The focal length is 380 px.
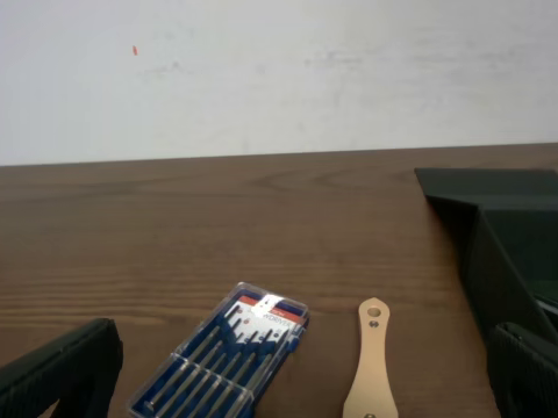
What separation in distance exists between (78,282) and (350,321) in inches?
10.35

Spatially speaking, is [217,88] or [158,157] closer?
[217,88]

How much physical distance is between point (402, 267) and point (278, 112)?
0.32 m

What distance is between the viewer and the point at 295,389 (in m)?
0.26

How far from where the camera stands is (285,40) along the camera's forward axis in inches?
20.66

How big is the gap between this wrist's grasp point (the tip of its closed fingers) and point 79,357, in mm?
50

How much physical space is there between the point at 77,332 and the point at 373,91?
550 millimetres

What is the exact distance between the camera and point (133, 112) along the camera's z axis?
58.6 centimetres

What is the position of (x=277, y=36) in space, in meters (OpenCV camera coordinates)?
(-0.002, -0.239, 0.523)

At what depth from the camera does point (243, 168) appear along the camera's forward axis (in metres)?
0.58

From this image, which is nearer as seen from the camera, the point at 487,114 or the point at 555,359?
the point at 555,359

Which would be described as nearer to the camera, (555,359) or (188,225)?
(555,359)

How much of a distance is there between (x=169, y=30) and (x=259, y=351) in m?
0.45

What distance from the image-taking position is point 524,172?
1.677 ft

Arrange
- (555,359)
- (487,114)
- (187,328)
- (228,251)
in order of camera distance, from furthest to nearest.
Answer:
(487,114) > (228,251) > (187,328) > (555,359)

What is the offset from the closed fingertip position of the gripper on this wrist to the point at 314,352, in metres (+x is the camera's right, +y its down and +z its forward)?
(0.022, 0.076, 0.193)

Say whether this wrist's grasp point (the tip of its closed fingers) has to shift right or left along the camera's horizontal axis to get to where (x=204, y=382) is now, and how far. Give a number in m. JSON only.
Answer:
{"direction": "left", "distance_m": 0.057}

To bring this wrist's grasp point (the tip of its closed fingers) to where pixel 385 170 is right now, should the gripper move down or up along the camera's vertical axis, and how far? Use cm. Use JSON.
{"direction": "up", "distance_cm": 9.1}

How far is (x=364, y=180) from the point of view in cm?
52.2

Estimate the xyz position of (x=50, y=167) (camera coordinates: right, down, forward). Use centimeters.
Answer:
(-36.4, -6.6, 62.6)

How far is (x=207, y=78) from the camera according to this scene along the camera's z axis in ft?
1.82

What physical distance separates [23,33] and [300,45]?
1.242ft

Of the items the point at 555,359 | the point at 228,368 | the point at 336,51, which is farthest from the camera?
the point at 336,51

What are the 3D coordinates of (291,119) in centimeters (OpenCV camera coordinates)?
(2.0, -13.9, 58.4)

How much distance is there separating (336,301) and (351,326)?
3.1 centimetres

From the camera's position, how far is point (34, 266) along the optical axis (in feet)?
1.33

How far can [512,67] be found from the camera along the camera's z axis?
538 millimetres
